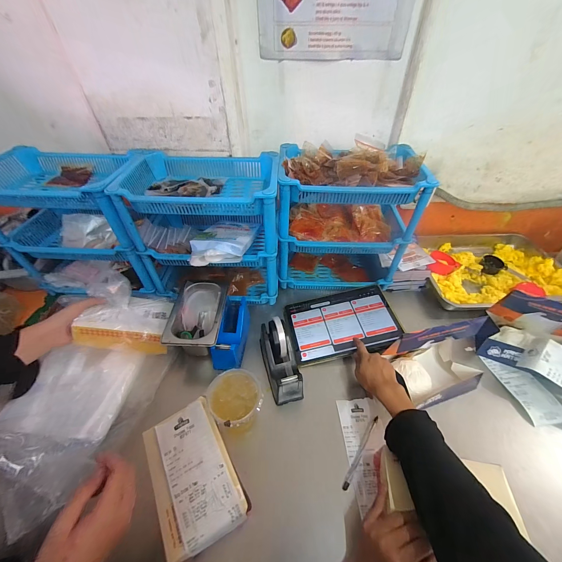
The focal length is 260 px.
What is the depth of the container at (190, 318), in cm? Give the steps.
Opposite edges: (216, 281), (193, 354)
Real span parallel to the image plane ≈ 17.4 cm
Span in pixels = √((216 − 193)² + (354 − 281)²) = 77 px
Depth = focal length × real span / span in pixels = 260 × 17.4 / 77 = 58.8 cm
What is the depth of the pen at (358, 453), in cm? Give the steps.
Opposite edges: (375, 416), (343, 490)
Real span parallel to the image plane ≈ 14.4 cm
Span in pixels = √((375 − 343)² + (490 − 416)²) = 81 px
Depth = focal length × real span / span in pixels = 260 × 14.4 / 81 = 46.2 cm
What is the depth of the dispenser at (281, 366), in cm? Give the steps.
Opposite edges: (269, 320), (292, 402)
Real span parallel to the image plane ≈ 17.4 cm
Span in pixels = √((292 − 269)² + (402 − 320)²) = 85 px
Depth = focal length × real span / span in pixels = 260 × 17.4 / 85 = 53.2 cm
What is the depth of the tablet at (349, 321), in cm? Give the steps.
Opposite edges: (290, 337), (394, 315)
Real span parallel to the image plane ≈ 25.8 cm
Span in pixels = √((394 − 290)² + (337 − 315)²) = 106 px
Depth = focal length × real span / span in pixels = 260 × 25.8 / 106 = 63.3 cm
